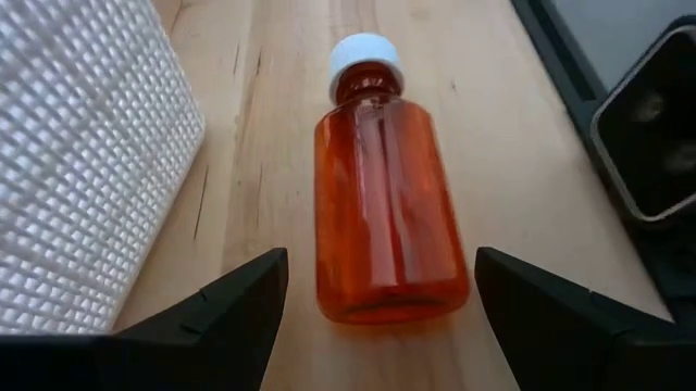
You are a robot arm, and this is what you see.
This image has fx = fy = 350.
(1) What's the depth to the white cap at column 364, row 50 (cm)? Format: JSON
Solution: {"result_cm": 12.6}
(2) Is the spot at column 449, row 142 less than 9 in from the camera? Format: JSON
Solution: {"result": true}
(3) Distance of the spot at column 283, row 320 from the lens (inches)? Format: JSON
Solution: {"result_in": 4.5}
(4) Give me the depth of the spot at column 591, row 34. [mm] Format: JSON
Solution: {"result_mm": 168}
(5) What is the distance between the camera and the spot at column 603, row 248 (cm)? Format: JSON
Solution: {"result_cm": 11.7}
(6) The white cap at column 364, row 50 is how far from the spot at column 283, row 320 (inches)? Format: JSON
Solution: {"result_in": 3.8}
